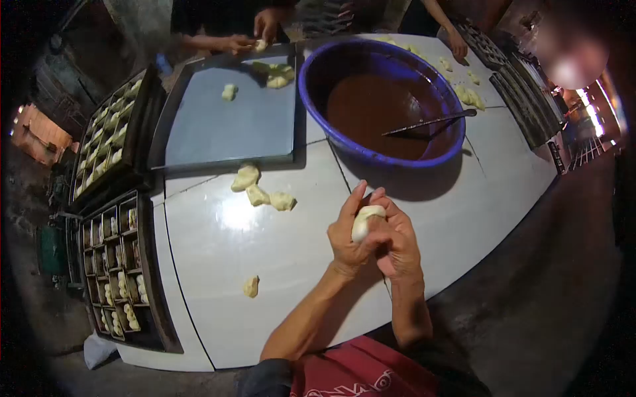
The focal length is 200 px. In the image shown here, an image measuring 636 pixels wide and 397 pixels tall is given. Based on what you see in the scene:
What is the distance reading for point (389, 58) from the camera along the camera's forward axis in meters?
0.491

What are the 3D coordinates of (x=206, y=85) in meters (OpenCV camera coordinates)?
(-0.399, -0.408, 0.563)

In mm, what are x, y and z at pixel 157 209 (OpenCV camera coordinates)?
(-467, 28, 454)

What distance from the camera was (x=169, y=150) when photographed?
1.612 feet

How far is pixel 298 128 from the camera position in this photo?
1.640 ft

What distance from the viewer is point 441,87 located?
0.442m

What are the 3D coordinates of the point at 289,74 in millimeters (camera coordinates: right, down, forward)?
(-90, -396, 553)

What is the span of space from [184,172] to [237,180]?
0.609 feet

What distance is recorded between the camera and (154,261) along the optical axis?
413 millimetres

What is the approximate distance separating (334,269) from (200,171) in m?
0.432

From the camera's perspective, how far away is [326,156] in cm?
50.7

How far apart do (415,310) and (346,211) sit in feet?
0.736

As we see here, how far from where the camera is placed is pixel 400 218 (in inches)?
10.69

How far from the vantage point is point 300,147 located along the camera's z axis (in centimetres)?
50.5

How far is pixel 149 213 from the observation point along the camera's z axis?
1.464 feet
